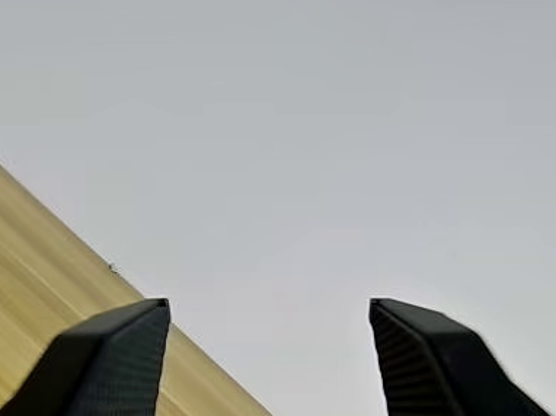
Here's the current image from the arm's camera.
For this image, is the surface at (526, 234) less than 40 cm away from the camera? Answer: no
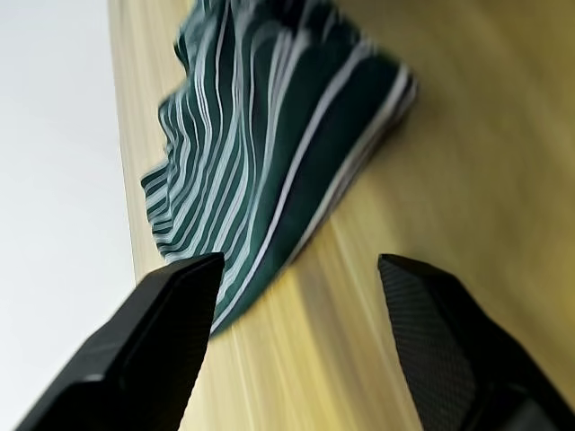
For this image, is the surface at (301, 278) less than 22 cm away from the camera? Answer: yes
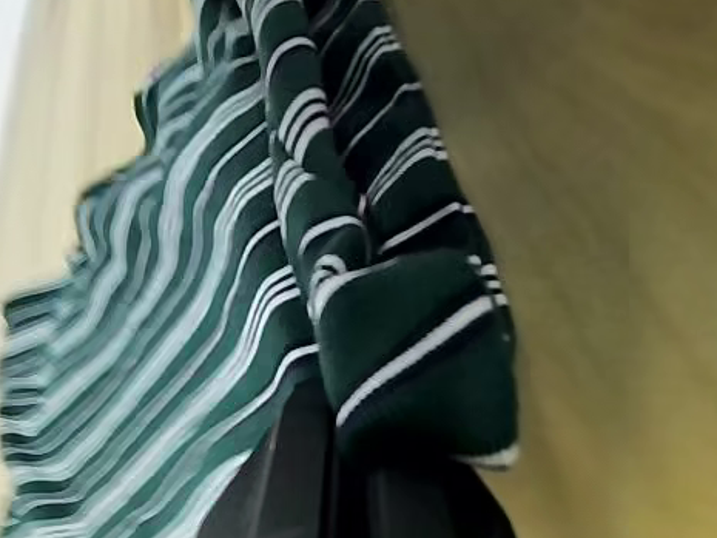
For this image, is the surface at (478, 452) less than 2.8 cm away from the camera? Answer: no
